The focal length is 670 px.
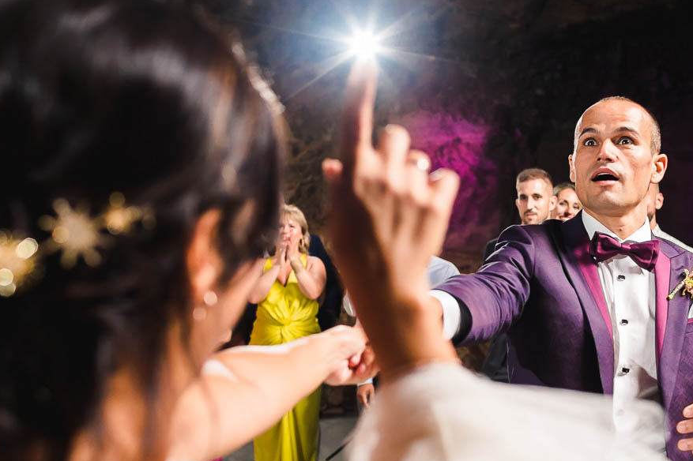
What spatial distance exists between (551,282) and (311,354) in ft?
2.81

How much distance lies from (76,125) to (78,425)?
0.26m

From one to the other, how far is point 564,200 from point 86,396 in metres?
4.60

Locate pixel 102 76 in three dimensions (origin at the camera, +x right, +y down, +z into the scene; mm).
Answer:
(-204, -129, 551)

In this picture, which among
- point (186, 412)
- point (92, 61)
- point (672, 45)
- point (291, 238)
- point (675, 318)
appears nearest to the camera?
point (92, 61)

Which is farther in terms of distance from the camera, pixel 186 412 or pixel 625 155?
pixel 625 155

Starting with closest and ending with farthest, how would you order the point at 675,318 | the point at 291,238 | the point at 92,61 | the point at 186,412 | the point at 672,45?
the point at 92,61, the point at 186,412, the point at 675,318, the point at 291,238, the point at 672,45

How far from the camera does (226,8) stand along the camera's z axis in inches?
313

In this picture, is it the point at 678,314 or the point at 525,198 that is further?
the point at 525,198

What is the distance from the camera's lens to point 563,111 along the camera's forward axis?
7601mm

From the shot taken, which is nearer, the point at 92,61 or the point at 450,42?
the point at 92,61

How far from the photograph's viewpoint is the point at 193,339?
0.64 meters

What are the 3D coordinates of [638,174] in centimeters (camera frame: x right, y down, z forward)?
(85, -16, 193)

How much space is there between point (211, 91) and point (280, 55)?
306 inches

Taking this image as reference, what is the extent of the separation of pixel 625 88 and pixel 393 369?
7.58m

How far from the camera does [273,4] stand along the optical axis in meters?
7.96

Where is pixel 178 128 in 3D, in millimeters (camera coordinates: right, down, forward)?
(-146, -89, 573)

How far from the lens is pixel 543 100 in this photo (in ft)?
25.1

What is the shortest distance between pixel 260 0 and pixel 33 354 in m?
7.96

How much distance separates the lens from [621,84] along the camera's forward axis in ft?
24.2

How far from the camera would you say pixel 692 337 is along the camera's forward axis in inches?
69.4

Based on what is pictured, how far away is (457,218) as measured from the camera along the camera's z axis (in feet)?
25.3

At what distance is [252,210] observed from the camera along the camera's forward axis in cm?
64
